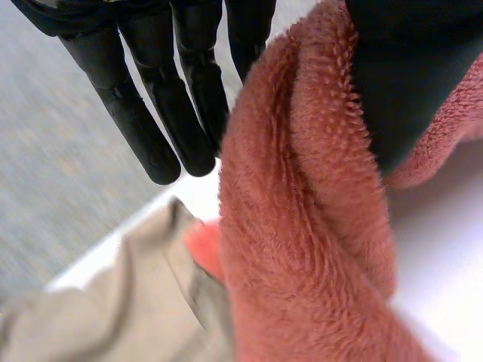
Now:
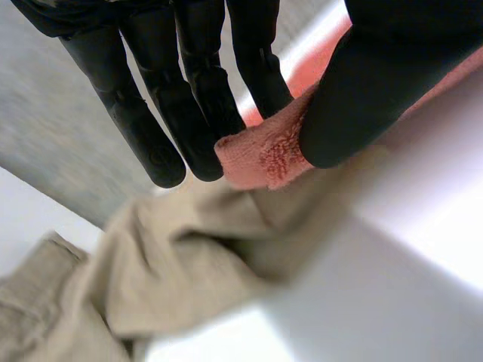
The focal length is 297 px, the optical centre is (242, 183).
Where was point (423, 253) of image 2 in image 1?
out of view
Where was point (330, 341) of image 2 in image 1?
out of view
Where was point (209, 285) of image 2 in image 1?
out of view
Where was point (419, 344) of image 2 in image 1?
out of view
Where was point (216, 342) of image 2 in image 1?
out of view
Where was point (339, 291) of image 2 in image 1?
out of view
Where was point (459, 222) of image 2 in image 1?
out of view
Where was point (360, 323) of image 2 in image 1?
out of view
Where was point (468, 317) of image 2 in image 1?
out of view
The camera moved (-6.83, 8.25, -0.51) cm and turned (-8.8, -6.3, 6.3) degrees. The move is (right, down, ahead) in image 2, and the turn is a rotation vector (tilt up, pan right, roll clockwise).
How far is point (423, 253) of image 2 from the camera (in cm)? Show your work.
Match in image 1: out of view, so can't triangulate
Depth by eye ≈ 16.3 cm
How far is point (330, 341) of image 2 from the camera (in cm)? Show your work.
Match in image 1: out of view, so can't triangulate
Depth by eye ≈ 16.8 cm
